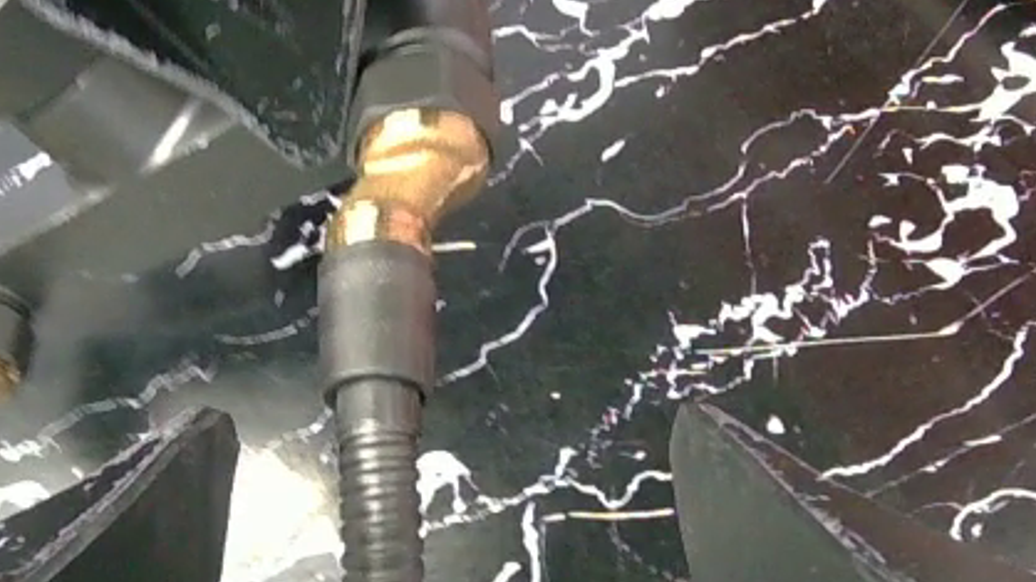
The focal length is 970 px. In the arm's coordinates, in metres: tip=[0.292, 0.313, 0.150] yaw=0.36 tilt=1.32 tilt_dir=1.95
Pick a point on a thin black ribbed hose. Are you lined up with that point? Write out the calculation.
Thin black ribbed hose: pixel (377, 409)
Spot straight below the gripper: (492, 572)
Offset right in the image ≈ -0.012 m
Offset up in the image ≈ 0.005 m
Image right, in the arm's axes = (cos(yaw), sin(yaw)) = (cos(0.36), sin(0.36)) = (0.936, 0.352)
Image up, in the arm's axes = (-sin(yaw), cos(yaw)) = (-0.352, 0.936)
Move = offset right * image right + offset up * image up = -0.012 * (0.936, 0.352) + 0.005 * (-0.352, 0.936) = (-0.013, 0.000) m
Goal = tip + move = (0.292, 0.313) + (-0.013, 0.000) = (0.279, 0.313) m
Distance to move = sqrt((-0.013)^2 + 0.000^2) = 0.013 m
Lined up (within 0.02 m)? 0.013 < 0.02, so yes
